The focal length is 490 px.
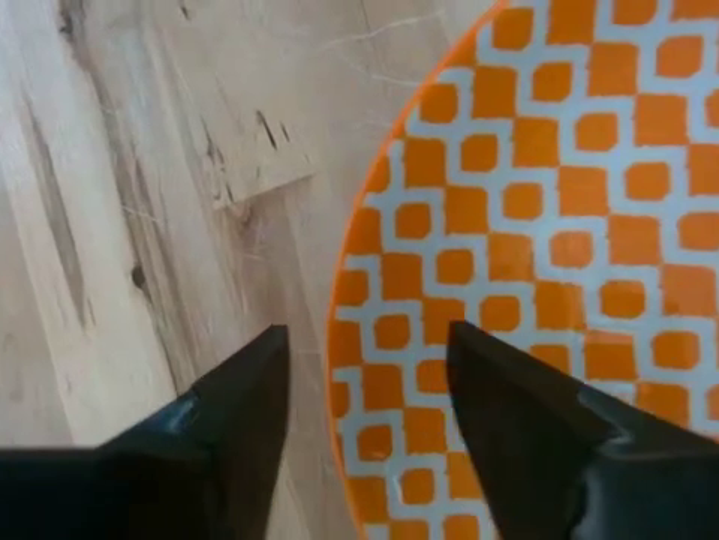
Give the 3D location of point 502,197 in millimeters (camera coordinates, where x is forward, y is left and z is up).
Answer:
(126, -35, 18)

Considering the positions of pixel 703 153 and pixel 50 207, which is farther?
pixel 50 207

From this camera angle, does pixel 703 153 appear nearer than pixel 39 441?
Yes

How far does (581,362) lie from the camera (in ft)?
0.443

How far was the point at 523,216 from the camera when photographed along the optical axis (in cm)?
12.8

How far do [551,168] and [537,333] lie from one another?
0.043 meters

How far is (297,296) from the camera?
17.5 centimetres

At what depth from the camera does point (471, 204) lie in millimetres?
124

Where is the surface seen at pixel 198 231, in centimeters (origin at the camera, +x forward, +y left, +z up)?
(18.4, 6.2, 1.5)

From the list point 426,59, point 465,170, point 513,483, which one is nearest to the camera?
point 513,483

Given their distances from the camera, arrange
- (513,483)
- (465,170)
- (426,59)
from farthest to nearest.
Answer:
(426,59) > (465,170) > (513,483)

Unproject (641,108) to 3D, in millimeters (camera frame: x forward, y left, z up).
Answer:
(122, -67, 38)

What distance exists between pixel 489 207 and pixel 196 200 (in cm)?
11.0

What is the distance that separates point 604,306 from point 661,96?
0.052 m

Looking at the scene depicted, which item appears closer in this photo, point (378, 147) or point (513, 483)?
point (513, 483)

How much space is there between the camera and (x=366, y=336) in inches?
4.66

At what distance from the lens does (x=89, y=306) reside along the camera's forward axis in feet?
0.646

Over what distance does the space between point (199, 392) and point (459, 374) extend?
0.169ft

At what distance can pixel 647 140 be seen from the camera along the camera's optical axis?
124 mm

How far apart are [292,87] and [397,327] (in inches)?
3.88

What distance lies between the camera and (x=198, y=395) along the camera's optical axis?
0.071 meters

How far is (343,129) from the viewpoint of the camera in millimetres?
169

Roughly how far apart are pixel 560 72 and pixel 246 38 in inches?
4.36
